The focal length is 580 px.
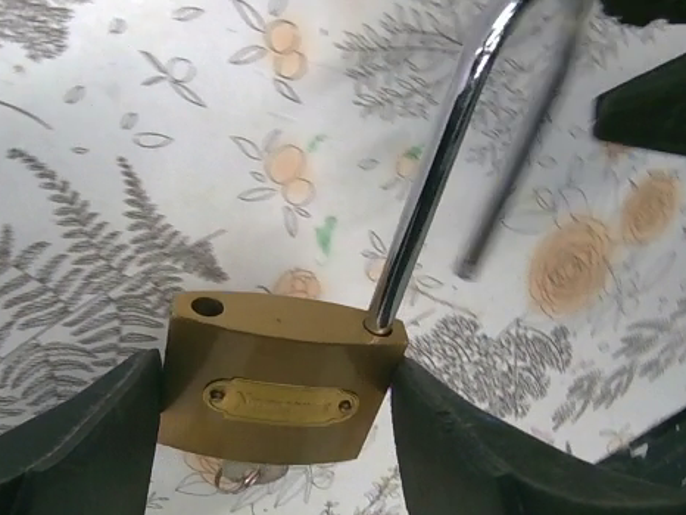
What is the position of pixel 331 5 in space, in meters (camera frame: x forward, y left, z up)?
(0.175, 0.004, 0.074)

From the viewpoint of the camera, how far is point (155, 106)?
0.531 feet

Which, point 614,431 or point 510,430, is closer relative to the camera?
point 510,430

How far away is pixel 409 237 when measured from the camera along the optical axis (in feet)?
0.424

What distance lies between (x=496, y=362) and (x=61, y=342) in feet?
0.545

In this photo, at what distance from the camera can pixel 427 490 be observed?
0.362ft

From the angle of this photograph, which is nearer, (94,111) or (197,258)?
(94,111)

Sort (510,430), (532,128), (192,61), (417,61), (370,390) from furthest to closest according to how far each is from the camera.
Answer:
(532,128) > (417,61) > (192,61) > (370,390) > (510,430)

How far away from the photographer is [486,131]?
0.683 feet

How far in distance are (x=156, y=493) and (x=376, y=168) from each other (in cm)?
13.6

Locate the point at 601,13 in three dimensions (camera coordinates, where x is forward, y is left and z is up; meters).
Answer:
(0.214, -0.088, 0.083)

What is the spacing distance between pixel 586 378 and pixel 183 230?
19.1 centimetres

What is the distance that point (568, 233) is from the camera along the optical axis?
9.29 inches

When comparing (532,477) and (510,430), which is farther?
(510,430)

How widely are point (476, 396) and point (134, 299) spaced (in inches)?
5.67

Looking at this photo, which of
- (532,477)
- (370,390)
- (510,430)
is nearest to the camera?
(532,477)

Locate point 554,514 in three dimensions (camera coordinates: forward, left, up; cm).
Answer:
(6.1, -2.2, -2.7)

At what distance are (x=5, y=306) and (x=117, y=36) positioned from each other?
3.26 inches

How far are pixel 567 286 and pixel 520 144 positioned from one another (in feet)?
0.214

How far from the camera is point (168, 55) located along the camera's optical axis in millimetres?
160

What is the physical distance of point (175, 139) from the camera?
166 mm

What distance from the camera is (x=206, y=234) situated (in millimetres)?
177

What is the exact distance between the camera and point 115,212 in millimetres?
164
